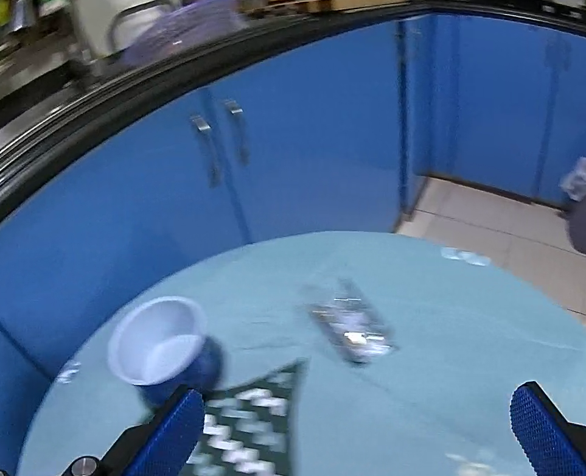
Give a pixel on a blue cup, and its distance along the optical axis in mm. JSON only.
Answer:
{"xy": [164, 347], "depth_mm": 313}

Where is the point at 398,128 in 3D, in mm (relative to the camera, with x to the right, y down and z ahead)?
(313, -345, 1097)

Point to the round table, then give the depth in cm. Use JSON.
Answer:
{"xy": [420, 420], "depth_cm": 22.4}

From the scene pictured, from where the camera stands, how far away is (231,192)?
0.568m

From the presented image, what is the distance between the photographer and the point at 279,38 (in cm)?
55.5

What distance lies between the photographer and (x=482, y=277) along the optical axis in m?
0.316

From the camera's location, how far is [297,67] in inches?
24.45

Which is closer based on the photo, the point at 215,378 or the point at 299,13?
the point at 215,378

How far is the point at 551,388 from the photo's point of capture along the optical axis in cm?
21.0

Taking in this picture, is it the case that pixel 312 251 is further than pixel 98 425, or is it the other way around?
pixel 312 251

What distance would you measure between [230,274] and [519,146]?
130.3cm

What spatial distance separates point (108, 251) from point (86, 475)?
1.263 ft

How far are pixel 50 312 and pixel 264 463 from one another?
289 millimetres

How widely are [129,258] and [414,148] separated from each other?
3.488 ft

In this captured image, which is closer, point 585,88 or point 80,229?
point 80,229

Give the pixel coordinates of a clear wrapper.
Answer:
(354, 325)

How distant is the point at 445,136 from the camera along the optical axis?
1404mm

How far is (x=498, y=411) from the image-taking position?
0.696ft

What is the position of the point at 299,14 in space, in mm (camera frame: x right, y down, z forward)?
(-6, -479, 704)

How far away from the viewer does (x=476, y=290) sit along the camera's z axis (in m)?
0.305
